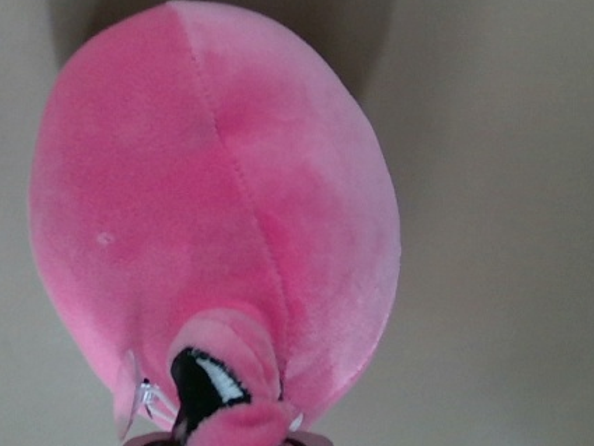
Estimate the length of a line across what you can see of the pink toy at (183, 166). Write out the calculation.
True size ≈ 13.8 cm
Edge pixels: (106, 30), (323, 411)
Size in pixels = sqrt((323 - 106)^2 + (411 - 30)^2) = 438 px
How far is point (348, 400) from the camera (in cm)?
47.0
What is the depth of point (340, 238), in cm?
15.7
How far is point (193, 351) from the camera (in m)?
0.124
